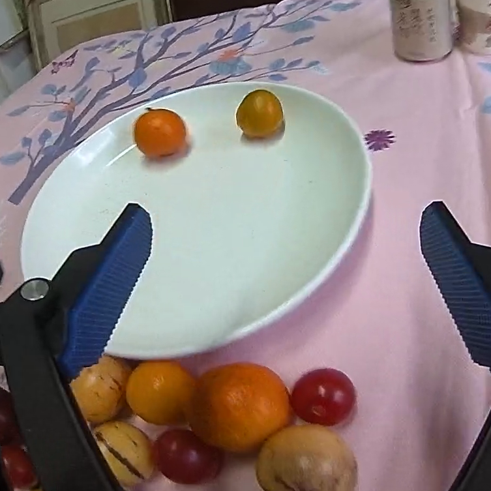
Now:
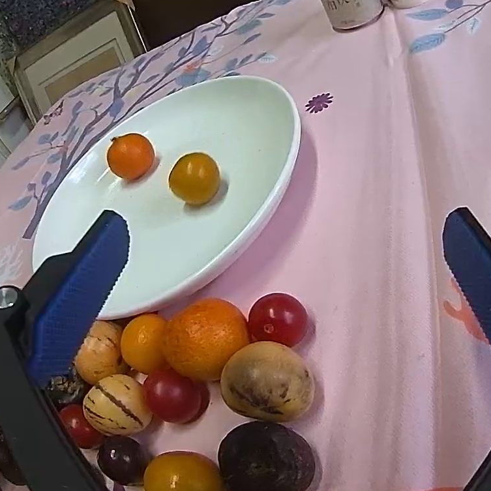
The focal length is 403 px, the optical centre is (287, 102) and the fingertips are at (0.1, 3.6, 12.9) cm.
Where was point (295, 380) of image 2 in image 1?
[347, 474]
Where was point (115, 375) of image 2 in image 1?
[119, 423]
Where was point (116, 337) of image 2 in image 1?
[122, 379]
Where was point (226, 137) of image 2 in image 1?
[270, 155]
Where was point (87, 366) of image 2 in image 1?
[85, 405]
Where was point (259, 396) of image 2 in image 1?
out of view
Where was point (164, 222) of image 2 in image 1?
[190, 240]
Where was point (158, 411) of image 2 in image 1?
[165, 471]
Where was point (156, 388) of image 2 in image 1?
[170, 448]
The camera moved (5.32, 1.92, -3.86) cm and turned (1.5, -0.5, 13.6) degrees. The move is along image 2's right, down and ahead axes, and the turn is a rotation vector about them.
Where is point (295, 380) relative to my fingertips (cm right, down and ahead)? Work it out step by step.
Match in image 1: (347, 474)
Lens distortion: too large to triangulate
Estimated depth: about 13.8 cm
Right of the camera: about 0.3 cm
Down from the camera: about 11.6 cm
From the fingertips = (right, down, depth) - fingertips = (0.3, 11.6, 13.8) - (0.1, 3.6, 12.9) = (0.2, 8.0, 0.9) cm
Between the fingers? no
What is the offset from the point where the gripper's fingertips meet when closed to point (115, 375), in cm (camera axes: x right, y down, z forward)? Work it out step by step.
Match in image 1: (119, 423)
Lens distortion: too large to triangulate
Estimated depth: about 16.2 cm
Right of the camera: about -9.1 cm
Down from the camera: about 14.5 cm
From the fingertips = (right, down, depth) - fingertips = (-9.1, 14.5, 16.2) - (0.1, 3.6, 12.9) = (-9.2, 10.9, 3.3) cm
Between the fingers? no
